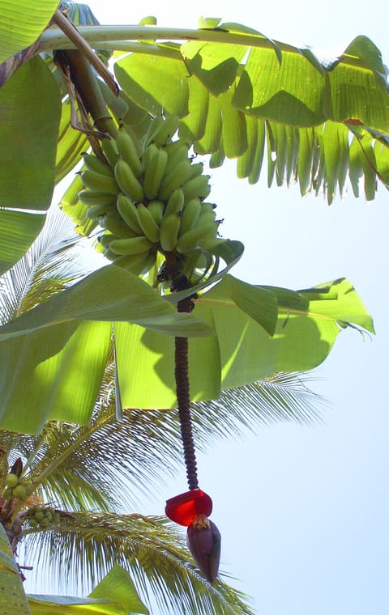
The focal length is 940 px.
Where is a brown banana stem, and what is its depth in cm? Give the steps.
Pixel: (185, 399)
Opposite edges: (180, 302), (190, 488)
Span in pixels = sqrt((190 - 180)**2 + (488 - 302)**2) = 186 px
Physical span ~ 44.9 cm
Distance = focal length * physical span / span in pixels = 940 * 44.9 / 186 = 226.9 cm
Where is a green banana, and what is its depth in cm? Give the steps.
Pixel: (129, 150)
Opposite edges: (119, 128), (139, 176)
Span in pixels = sqrt((139 - 119)**2 + (176 - 128)**2) = 52 px
Physical span ~ 15.0 cm
Distance = focal length * physical span / span in pixels = 940 * 15.0 / 52 = 271.2 cm
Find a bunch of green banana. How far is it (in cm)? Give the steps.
Pixel: (148, 198)
Opposite edges: (121, 127), (189, 276)
Span in pixels = sqrt((189 - 121)**2 + (276 - 127)**2) = 164 px
Physical span ~ 46.3 cm
Distance = focal length * physical span / span in pixels = 940 * 46.3 / 164 = 265.4 cm
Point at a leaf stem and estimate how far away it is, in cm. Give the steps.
Pixel: (148, 35)
Opposite edges: (41, 37), (292, 47)
Span in pixels = sqrt((292 - 41)**2 + (47 - 37)**2) = 251 px
Physical span ~ 76.8 cm
Distance = focal length * physical span / span in pixels = 940 * 76.8 / 251 = 287.6 cm
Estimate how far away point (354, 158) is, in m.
3.599
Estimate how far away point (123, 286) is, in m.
2.186
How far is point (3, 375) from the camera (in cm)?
279.0
